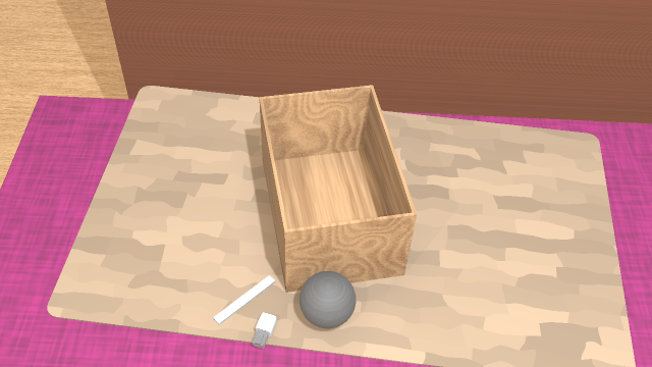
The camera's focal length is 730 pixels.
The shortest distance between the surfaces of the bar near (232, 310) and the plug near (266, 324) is 2.4cm.
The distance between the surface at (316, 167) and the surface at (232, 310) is 21.3cm.
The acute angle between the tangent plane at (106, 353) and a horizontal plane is 0 degrees.
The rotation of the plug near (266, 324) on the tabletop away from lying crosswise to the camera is 73 degrees.
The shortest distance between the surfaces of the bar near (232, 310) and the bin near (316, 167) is 0.9cm.
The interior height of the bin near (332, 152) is 10.3cm.
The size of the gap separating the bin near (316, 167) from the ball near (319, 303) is 0.4cm.
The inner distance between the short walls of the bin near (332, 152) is 17.9cm.
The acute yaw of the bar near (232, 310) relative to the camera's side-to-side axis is 44 degrees.
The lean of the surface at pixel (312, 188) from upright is 90 degrees.
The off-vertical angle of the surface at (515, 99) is 0 degrees.
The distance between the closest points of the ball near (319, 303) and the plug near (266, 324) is 2.6cm.
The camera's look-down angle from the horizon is 50 degrees.
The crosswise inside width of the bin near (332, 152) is 12.1cm.
